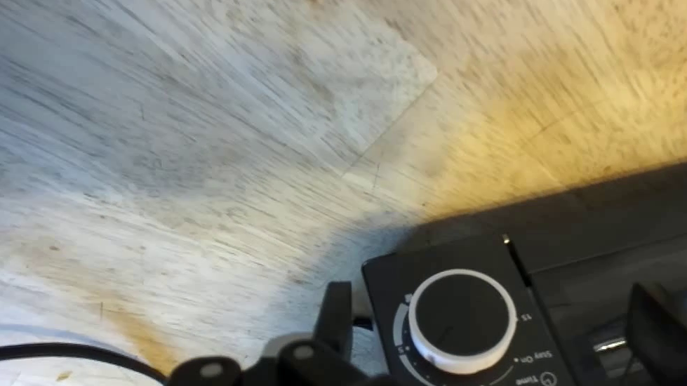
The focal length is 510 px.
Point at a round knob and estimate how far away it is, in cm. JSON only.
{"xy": [462, 315], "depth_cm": 22.4}
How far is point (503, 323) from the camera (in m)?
0.221
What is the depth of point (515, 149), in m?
0.256
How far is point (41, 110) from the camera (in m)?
0.189
